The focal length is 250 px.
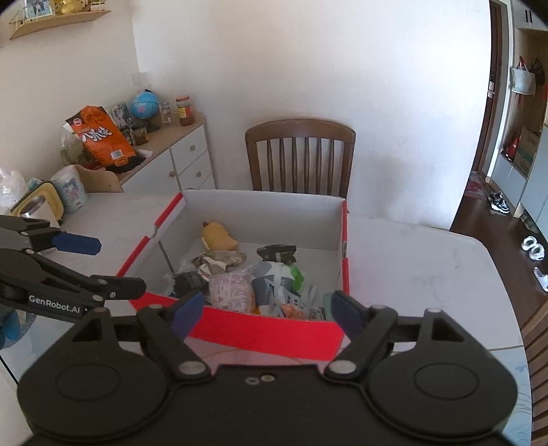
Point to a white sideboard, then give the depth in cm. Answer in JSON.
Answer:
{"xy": [182, 158], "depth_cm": 96.8}

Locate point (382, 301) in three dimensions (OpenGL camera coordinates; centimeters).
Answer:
(17.3, -10.0, -34.9)

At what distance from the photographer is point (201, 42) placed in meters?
0.84

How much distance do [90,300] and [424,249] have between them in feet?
1.64

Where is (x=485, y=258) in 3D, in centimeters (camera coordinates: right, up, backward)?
(44.5, -4.8, -38.1)

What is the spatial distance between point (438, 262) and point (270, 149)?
814 mm

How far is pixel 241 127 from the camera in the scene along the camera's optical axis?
3.565 feet

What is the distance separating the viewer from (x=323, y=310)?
0.34 m

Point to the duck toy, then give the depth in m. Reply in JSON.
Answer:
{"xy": [219, 235], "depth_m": 0.414}

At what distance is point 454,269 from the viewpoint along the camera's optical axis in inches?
14.67

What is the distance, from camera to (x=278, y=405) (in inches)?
1.78

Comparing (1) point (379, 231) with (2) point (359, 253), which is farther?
(1) point (379, 231)

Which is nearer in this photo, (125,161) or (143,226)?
(143,226)

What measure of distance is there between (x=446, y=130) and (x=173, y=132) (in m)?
1.18

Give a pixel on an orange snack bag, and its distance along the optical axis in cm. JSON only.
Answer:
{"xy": [103, 137], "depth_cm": 60.3}

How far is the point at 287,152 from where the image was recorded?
3.464ft

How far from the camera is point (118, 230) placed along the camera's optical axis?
52.7cm

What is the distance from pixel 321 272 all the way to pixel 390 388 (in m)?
0.36

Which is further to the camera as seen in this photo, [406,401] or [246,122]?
[246,122]

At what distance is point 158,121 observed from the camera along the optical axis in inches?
42.90
